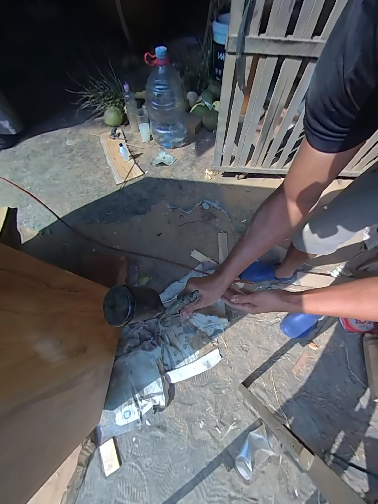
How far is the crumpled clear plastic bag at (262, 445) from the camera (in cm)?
70.9
